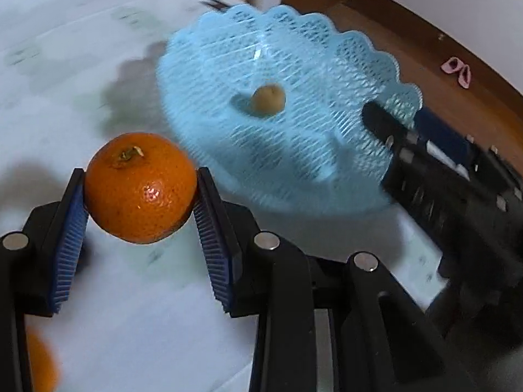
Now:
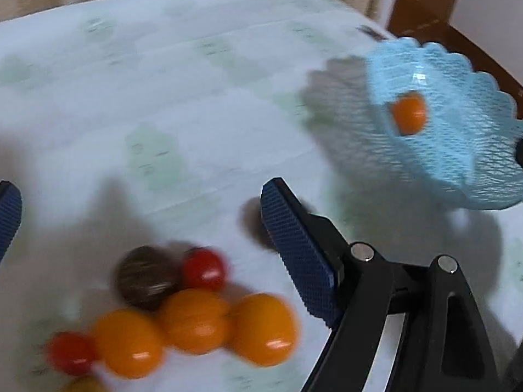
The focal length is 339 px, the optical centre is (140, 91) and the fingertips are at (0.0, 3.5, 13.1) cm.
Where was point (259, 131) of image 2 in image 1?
[47, 142]
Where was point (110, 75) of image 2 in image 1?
out of view
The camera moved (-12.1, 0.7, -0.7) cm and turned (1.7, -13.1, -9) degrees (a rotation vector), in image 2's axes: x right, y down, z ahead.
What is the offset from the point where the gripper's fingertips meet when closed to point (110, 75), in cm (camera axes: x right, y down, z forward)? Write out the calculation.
In image 1: out of view, so can't triangulate
Depth by eye ≈ 34.7 cm
Right of the camera = (x - centre x) * depth / focal length = (110 - 140) * 34.7 / 339 = -3.1 cm
Down from the camera = (y - centre y) * depth / focal length = (75 - 91) * 34.7 / 339 = -1.6 cm
Offset = (right, down, depth) - fingertips = (-3.1, -1.6, 34.7) - (0.0, 3.5, 13.1) = (-3.1, -5.1, 21.6) cm
Between the fingers? no
